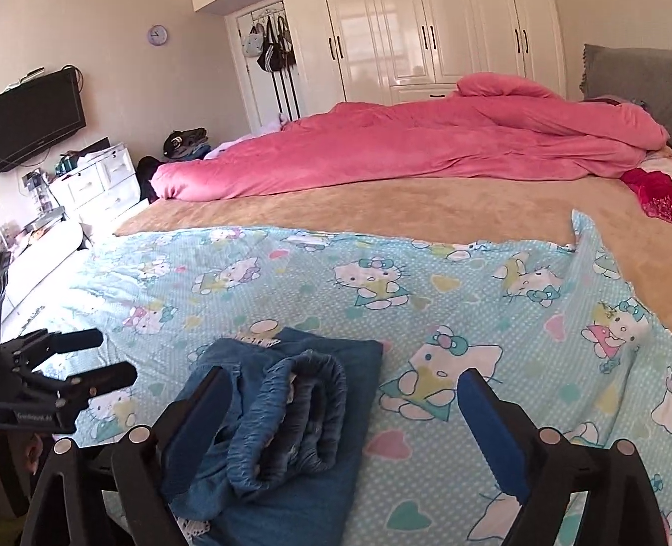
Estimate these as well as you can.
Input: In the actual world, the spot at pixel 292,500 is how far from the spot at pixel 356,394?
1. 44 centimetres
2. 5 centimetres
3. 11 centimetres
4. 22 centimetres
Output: 3
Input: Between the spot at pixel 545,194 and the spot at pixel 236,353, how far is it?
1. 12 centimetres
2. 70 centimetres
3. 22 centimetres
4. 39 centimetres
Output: 2
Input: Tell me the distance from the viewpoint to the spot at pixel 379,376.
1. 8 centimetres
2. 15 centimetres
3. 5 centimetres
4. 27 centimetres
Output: 4
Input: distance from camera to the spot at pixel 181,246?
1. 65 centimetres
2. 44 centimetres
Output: 1
